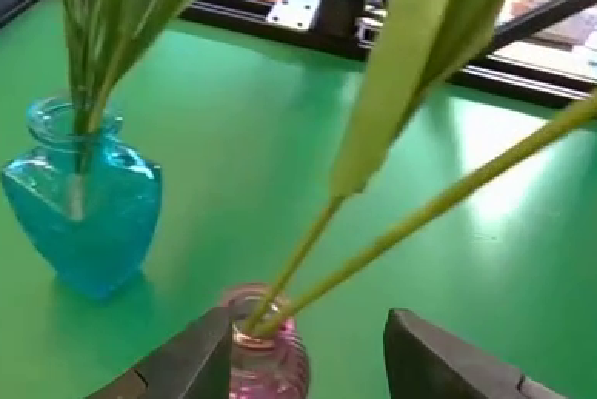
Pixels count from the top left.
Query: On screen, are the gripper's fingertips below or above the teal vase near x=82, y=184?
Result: below
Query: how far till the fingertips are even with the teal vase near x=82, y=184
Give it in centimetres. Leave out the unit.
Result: 16.8
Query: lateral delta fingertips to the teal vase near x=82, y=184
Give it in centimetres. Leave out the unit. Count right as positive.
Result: -10.3
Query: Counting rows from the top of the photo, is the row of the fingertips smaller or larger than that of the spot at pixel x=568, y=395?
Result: smaller
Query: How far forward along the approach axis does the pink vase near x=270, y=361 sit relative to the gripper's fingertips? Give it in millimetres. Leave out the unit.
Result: 59
